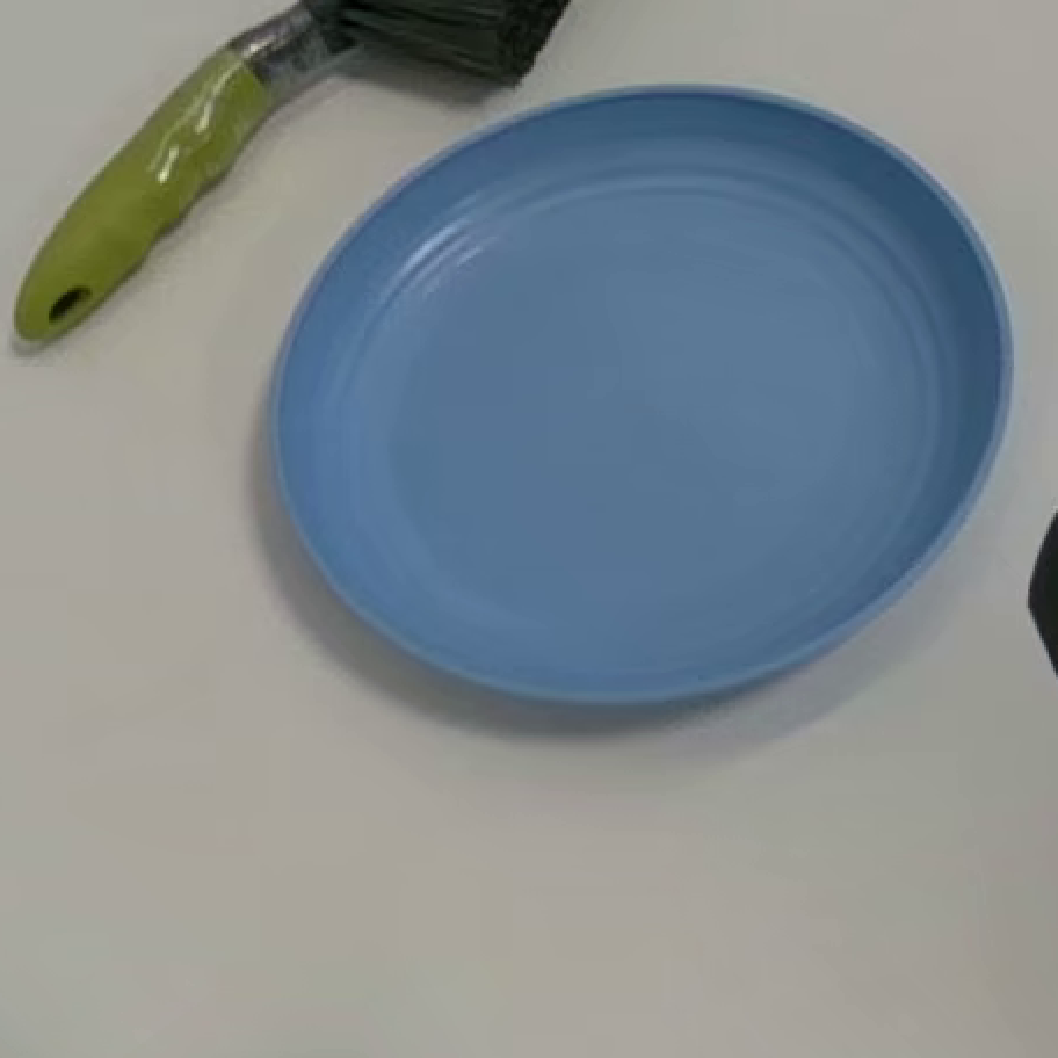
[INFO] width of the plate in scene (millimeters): 197
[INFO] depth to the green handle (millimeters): 490
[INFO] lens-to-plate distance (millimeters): 424
